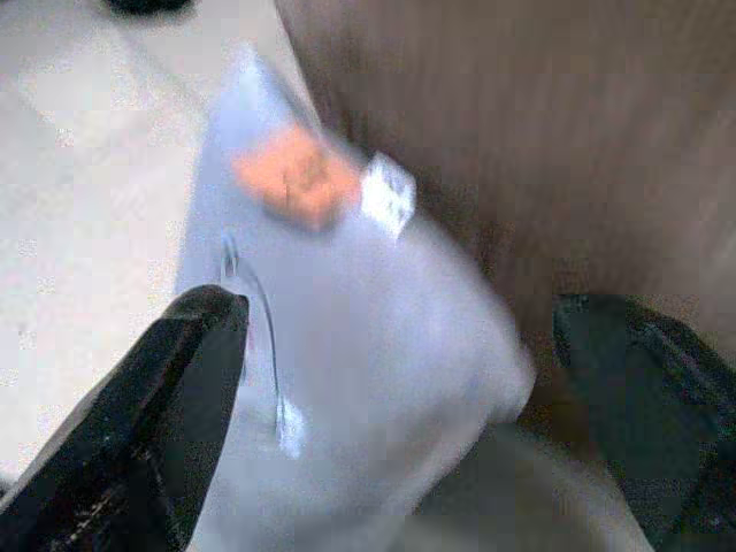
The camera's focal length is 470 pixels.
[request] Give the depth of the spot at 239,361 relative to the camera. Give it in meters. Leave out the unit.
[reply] 0.101
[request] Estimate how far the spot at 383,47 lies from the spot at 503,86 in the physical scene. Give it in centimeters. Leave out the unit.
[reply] 6.2
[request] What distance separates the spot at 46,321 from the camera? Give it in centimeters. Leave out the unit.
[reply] 68.1
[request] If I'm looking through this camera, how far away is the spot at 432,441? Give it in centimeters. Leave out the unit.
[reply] 16.7
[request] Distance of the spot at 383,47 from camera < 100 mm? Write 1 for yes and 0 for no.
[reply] 0
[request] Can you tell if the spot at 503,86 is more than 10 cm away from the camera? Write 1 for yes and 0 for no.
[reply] 1
